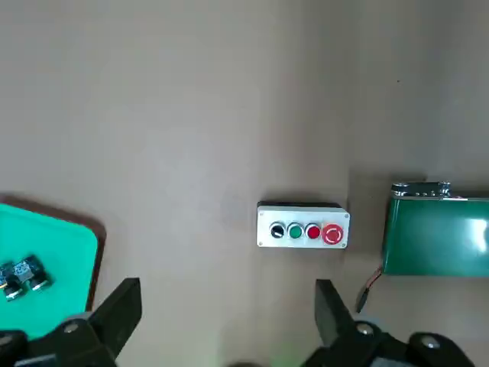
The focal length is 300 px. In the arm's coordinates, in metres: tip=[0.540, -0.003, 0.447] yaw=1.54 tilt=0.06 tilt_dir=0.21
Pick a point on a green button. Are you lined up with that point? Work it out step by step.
Green button: at (296, 231)
Going straight down, the gripper lands at: (242, 172)
Error right in the picture ≈ 0.098 m
Error up in the picture ≈ -0.098 m
Picture right, in the arm's axes = (cos(yaw), sin(yaw)) = (cos(1.54), sin(1.54)) = (0.031, 1.000)
Picture up, in the arm's axes = (-sin(yaw), cos(yaw)) = (-1.000, 0.031)
Move = error right × picture right + error up × picture up = 0.098 × (0.031, 1.000) + (-0.098) × (-1.000, 0.031) = (0.101, 0.095) m
New position = tip + move = (0.540, -0.003) + (0.101, 0.095) = (0.641, 0.092) m
Distance to move = √(0.101² + 0.095²) = 0.139 m
Lined up (within 0.02 m)? 0.139 ≥ 0.02, so no
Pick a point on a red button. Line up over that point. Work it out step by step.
Red button: at (331, 232)
Going straight down, the gripper lands at: (242, 172)
Error right in the picture ≈ 0.162 m
Error up in the picture ≈ -0.099 m
Picture right, in the arm's axes = (cos(yaw), sin(yaw)) = (cos(1.54), sin(1.54)) = (0.031, 1.000)
Picture up, in the arm's axes = (-sin(yaw), cos(yaw)) = (-1.000, 0.031)
Move = error right × picture right + error up × picture up = 0.162 × (0.031, 1.000) + (-0.099) × (-1.000, 0.031) = (0.104, 0.159) m
New position = tip + move = (0.540, -0.003) + (0.104, 0.159) = (0.644, 0.156) m
Distance to move = √(0.104² + 0.159²) = 0.190 m
Already lined up (within 0.02 m)? 0.190 ≥ 0.02, so no
